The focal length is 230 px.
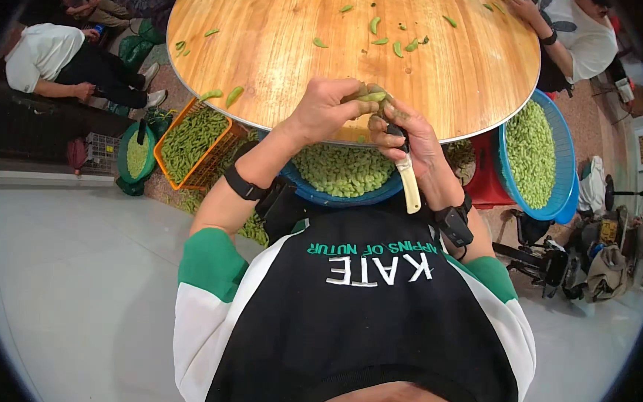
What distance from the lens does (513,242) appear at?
98.9 centimetres

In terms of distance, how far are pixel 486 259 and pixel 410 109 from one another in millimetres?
259

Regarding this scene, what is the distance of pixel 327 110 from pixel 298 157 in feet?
1.22

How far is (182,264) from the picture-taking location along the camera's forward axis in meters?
0.25

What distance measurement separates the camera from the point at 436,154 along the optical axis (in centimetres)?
27.6

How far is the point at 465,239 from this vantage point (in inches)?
11.20

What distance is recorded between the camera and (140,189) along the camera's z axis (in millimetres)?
1197

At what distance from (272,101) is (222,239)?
25.1cm

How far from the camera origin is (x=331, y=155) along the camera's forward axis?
559 millimetres

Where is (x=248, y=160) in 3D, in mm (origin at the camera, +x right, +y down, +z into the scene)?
(-96, -54, 288)

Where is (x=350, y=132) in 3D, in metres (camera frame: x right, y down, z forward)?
(0.048, -0.113, 0.361)

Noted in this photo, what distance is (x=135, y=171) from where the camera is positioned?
1.10 meters

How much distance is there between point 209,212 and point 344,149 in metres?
0.37

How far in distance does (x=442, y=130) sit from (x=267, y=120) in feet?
1.02

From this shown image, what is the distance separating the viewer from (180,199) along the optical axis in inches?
47.23

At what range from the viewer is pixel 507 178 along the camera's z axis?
46.3cm

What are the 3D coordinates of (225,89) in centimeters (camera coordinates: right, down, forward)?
(-18.9, -22.0, 38.2)
